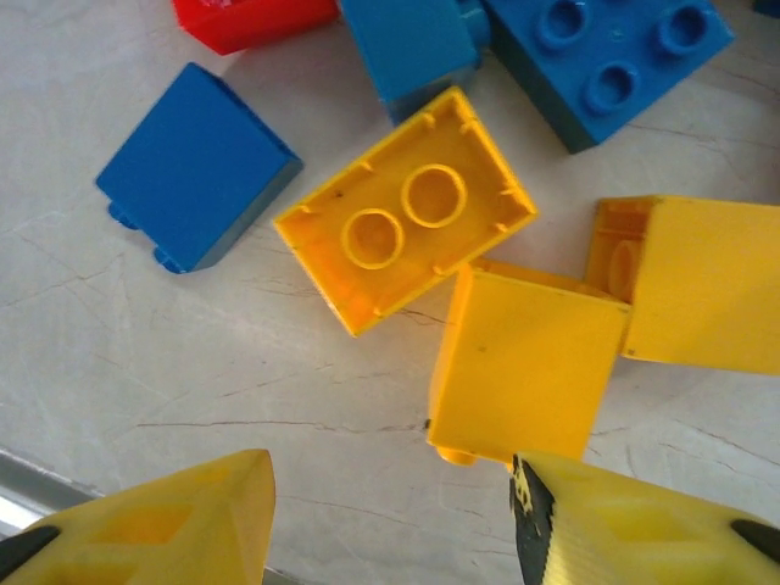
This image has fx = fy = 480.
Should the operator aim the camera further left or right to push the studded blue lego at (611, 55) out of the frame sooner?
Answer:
left
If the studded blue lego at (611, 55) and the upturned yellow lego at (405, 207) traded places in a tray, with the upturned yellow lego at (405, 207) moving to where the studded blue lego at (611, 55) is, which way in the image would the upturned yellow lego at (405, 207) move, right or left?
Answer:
right
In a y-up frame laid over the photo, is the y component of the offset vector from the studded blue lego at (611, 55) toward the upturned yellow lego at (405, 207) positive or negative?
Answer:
negative
